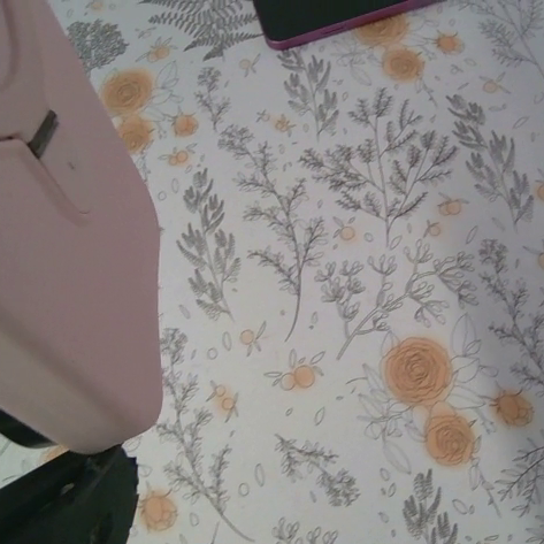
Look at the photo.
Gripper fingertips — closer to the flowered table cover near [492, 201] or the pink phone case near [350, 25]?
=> flowered table cover
